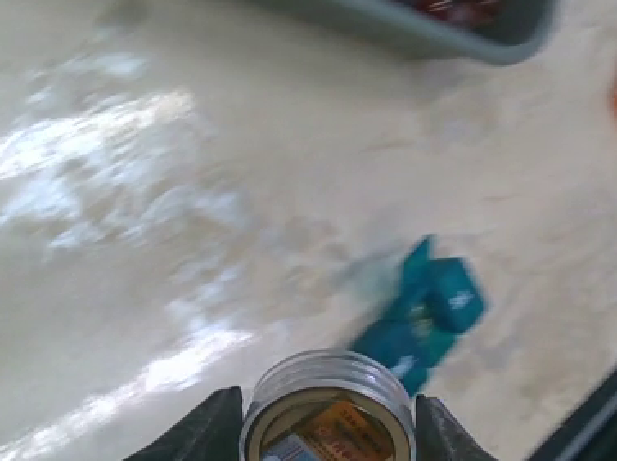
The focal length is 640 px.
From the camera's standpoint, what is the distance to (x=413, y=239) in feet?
1.21

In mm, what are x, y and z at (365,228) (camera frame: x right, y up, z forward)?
(32, 1, 348)

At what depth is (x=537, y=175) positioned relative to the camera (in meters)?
0.44

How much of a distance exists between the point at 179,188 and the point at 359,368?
0.569 ft

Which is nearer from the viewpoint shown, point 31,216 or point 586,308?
point 31,216

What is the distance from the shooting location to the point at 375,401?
13.2cm

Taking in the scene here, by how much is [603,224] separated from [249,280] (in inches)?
12.25

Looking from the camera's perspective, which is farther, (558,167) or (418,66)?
(558,167)

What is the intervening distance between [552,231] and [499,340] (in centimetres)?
9.4

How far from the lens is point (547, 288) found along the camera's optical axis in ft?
1.43

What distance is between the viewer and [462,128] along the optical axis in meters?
0.40

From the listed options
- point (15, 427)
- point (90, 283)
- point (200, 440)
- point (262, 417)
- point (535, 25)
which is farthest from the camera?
point (535, 25)

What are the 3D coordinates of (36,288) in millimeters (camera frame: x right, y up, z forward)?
(-105, -23, 256)

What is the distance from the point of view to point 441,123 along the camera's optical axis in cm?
38.5

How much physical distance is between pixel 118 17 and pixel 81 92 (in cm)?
3.7

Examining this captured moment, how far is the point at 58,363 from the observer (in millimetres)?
257

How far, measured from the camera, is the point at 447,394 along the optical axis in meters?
0.38

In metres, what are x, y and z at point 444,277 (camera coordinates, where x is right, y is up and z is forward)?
(0.075, -0.026, 0.347)

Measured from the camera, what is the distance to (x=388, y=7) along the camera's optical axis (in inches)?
11.07

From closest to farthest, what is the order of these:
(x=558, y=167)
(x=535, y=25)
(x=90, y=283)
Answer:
(x=90, y=283)
(x=535, y=25)
(x=558, y=167)

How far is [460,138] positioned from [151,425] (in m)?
0.25

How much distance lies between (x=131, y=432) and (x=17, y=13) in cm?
17.1

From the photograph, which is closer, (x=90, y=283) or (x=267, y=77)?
(x=90, y=283)
